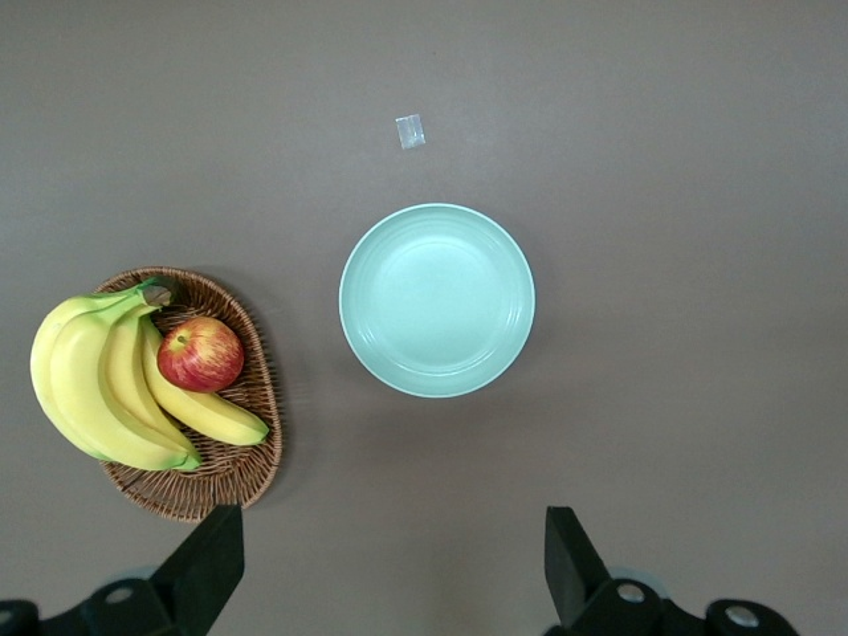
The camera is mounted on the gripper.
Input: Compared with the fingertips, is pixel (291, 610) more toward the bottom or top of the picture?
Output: Bottom
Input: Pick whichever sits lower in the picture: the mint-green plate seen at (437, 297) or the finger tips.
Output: The finger tips
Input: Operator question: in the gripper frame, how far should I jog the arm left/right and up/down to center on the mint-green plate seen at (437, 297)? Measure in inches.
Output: Right by 0.8 inches, up by 2.2 inches
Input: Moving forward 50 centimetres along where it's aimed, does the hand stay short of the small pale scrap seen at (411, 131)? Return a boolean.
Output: False
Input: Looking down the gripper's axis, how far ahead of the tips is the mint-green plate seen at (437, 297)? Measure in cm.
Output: 37.6 centimetres
